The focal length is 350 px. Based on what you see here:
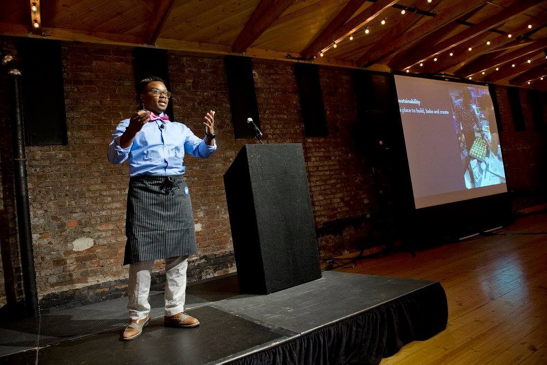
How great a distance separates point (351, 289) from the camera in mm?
2307

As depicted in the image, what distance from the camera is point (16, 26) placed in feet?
12.1

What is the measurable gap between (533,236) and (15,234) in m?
6.82

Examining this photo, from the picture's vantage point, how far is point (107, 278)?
12.6 feet

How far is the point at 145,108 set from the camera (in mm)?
2094

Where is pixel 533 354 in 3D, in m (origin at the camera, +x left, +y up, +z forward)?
(-1.35, -0.89, 1.79)

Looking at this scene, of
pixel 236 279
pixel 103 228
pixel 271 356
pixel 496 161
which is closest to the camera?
pixel 271 356

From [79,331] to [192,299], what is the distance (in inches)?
30.3

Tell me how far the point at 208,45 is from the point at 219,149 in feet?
4.71

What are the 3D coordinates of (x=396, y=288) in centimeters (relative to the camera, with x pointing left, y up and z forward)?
(-80, -68, 223)

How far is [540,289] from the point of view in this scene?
2.81m

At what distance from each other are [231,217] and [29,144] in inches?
98.7

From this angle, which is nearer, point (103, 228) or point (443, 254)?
point (103, 228)

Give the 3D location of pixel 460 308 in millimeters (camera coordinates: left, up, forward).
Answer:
(-1405, -949, 2600)

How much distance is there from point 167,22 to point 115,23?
582mm

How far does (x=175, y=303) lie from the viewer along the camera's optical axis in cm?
199

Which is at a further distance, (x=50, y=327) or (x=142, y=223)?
(x=50, y=327)

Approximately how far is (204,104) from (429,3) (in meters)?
3.42

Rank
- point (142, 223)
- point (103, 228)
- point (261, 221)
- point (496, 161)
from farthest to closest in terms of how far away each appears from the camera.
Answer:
point (496, 161), point (103, 228), point (261, 221), point (142, 223)

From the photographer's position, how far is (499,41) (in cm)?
605

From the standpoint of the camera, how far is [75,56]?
13.1 feet

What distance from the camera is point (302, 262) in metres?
2.52

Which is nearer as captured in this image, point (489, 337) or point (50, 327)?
point (489, 337)
